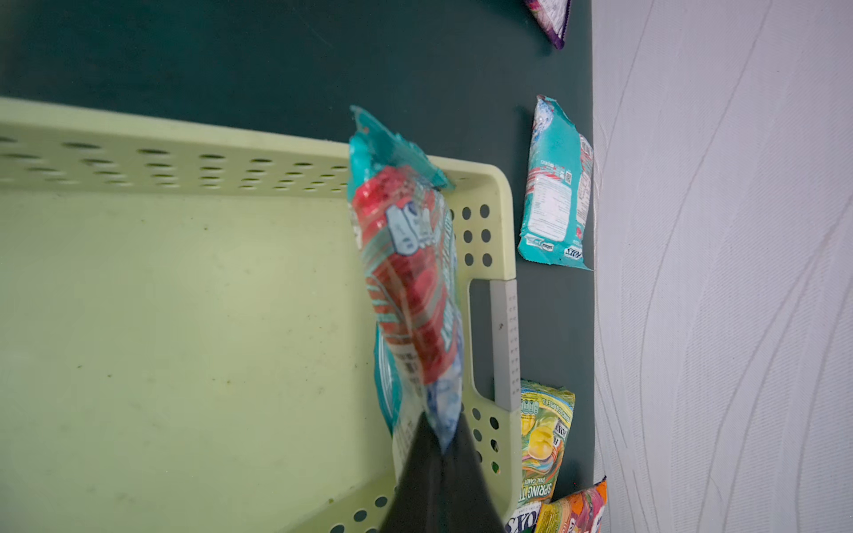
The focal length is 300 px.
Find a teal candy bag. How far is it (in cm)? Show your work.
Location: (561, 150)
Edges: (553, 264), (570, 121)
Apparent span = √((570 − 553)² + (264 − 121)²) = 144 px
Real span ≈ 16.1 cm
Distance from the camera = focal length × real span / apparent span = 300 × 16.1 / 144 = 33.5 cm
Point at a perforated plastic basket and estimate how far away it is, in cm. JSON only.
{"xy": [191, 409], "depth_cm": 15.9}
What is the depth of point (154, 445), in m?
0.15
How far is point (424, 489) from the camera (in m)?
0.07
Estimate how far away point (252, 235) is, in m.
0.17
